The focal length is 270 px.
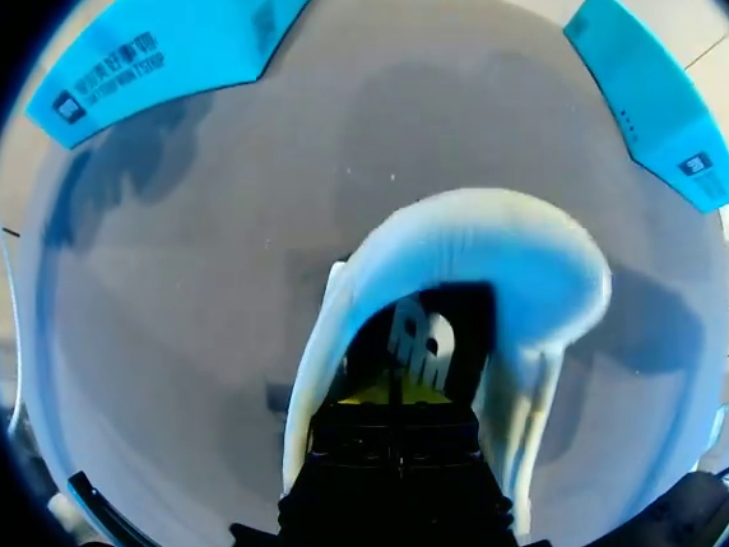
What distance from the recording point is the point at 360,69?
0.570 ft

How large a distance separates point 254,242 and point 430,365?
11.9cm

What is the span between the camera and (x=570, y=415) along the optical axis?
0.139 m

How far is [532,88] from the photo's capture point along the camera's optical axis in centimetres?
18.0

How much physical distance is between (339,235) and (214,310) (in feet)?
0.294

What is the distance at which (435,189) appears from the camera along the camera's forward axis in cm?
15.9

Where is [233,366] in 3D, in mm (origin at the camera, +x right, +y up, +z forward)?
(-80, -55, 141)

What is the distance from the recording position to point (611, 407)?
139mm

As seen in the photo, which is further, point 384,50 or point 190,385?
point 384,50

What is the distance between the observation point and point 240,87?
0.170 meters

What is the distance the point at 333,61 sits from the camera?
175 millimetres

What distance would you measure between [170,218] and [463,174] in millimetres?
207

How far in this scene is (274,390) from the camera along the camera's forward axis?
14.0 centimetres

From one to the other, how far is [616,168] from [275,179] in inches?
12.72

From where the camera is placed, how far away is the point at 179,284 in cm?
14.7

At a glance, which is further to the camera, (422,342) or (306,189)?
(306,189)

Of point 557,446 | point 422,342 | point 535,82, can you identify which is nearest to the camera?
point 422,342

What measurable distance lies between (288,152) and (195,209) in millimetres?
75

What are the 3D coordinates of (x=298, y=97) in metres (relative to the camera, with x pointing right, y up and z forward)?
(-0.054, 0.132, 0.168)

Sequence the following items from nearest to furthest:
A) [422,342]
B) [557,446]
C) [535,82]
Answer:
[422,342] < [557,446] < [535,82]

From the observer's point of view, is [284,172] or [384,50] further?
[384,50]

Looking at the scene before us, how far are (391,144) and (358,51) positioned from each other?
0.115m

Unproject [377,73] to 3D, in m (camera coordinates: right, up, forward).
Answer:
(0.005, 0.162, 0.173)
